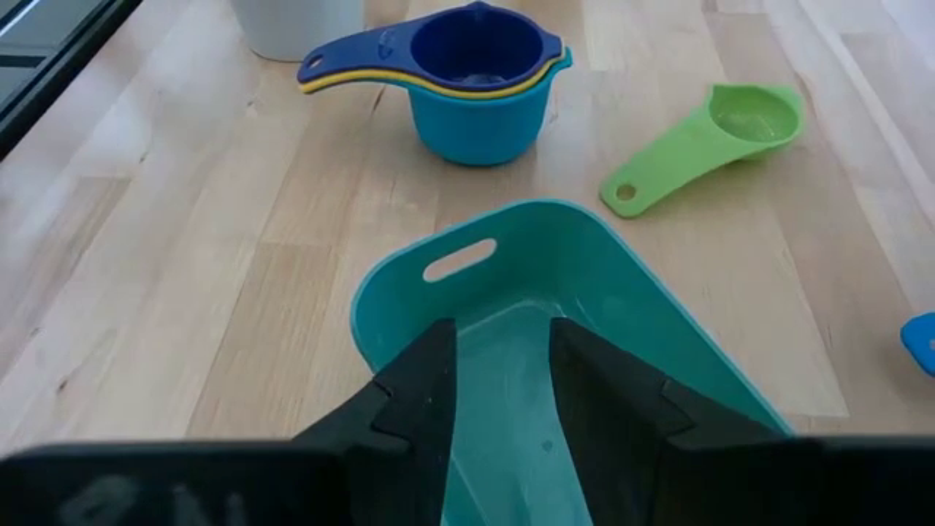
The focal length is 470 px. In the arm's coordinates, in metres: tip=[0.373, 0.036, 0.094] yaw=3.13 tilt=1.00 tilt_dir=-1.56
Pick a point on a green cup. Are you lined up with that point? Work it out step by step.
Green cup: pixel (745, 123)
Going straight down, the gripper lands at: (503, 455)
Error right in the picture ≈ 0.151 m
Error up in the picture ≈ 0.184 m
Picture right, in the arm's axes = (cos(yaw), sin(yaw)) = (cos(3.13), sin(3.13)) = (-1.000, 0.012)
Picture up, in the arm's axes = (-sin(yaw), cos(yaw)) = (-0.012, -1.000)
Move = error right × picture right + error up × picture up = 0.151 × (-1.000, 0.012) + 0.184 × (-0.012, -1.000) = (-0.153, -0.182) m
New position = tip + move = (0.373, 0.036) + (-0.153, -0.182) = (0.220, -0.146) m
Distance to move = √((-0.153)² + (-0.182)²) = 0.238 m
Lined up (within 0.02 m)? 0.238 ≥ 0.02, so no
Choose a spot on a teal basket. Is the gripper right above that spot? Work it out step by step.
Teal basket: pixel (560, 271)
Going straight down, the gripper lands at: (503, 455)
Error right in the picture ≈ 0.027 m
Error up in the picture ≈ 0.073 m
Picture right, in the arm's axes = (cos(yaw), sin(yaw)) = (cos(3.13), sin(3.13)) = (-1.000, 0.012)
Picture up, in the arm's axes = (-sin(yaw), cos(yaw)) = (-0.012, -1.000)
Move = error right × picture right + error up × picture up = 0.027 × (-1.000, 0.012) + 0.073 × (-0.012, -1.000) = (-0.028, -0.073) m
New position = tip + move = (0.373, 0.036) + (-0.028, -0.073) = (0.345, -0.037) m
Distance to move = √((-0.028)² + (-0.073)²) = 0.078 m
Lined up (within 0.02 m)? 0.078 ≥ 0.02, so no
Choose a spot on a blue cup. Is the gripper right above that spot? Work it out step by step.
Blue cup: pixel (478, 132)
Going straight down, the gripper lands at: (503, 455)
Error right in the picture ≈ -0.009 m
Error up in the picture ≈ 0.152 m
Picture right, in the arm's axes = (cos(yaw), sin(yaw)) = (cos(3.13), sin(3.13)) = (-1.000, 0.012)
Picture up, in the arm's axes = (-sin(yaw), cos(yaw)) = (-0.012, -1.000)
Move = error right × picture right + error up × picture up = -0.009 × (-1.000, 0.012) + 0.152 × (-0.012, -1.000) = (0.007, -0.152) m
New position = tip + move = (0.373, 0.036) + (0.007, -0.152) = (0.380, -0.116) m
Distance to move = √(0.007² + (-0.152)²) = 0.152 m
Lined up (within 0.02 m)? 0.152 ≥ 0.02, so no
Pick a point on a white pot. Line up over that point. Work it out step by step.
White pot: pixel (287, 27)
Going straight down, the gripper lands at: (503, 455)
Error right in the picture ≈ -0.140 m
Error up in the picture ≈ 0.273 m
Picture right, in the arm's axes = (cos(yaw), sin(yaw)) = (cos(3.13), sin(3.13)) = (-1.000, 0.012)
Picture up, in the arm's axes = (-sin(yaw), cos(yaw)) = (-0.012, -1.000)
Move = error right × picture right + error up × picture up = -0.140 × (-1.000, 0.012) + 0.273 × (-0.012, -1.000) = (0.137, -0.275) m
New position = tip + move = (0.373, 0.036) + (0.137, -0.275) = (0.510, -0.239) m
Distance to move = √(0.137² + (-0.275)²) = 0.307 m
Lined up already (within 0.02 m)? 0.307 ≥ 0.02, so no
